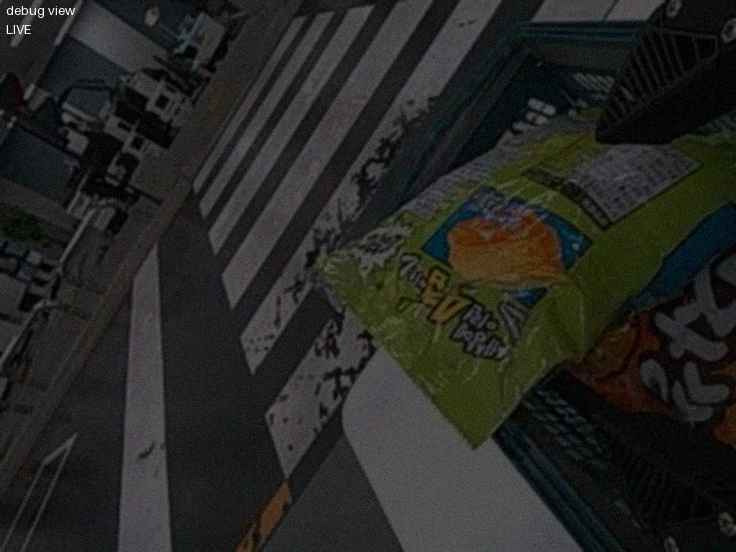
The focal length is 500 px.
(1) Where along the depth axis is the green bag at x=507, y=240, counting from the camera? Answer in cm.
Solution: 23 cm.
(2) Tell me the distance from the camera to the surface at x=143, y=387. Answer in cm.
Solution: 387 cm.
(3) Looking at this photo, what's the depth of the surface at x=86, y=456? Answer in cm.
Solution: 431 cm.
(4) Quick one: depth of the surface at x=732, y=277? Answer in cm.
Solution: 23 cm.
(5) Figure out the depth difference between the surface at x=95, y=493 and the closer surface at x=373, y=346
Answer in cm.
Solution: 181 cm.
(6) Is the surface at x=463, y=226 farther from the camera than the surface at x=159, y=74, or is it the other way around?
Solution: The surface at x=159, y=74.
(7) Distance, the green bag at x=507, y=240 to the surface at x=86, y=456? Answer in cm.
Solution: 496 cm.
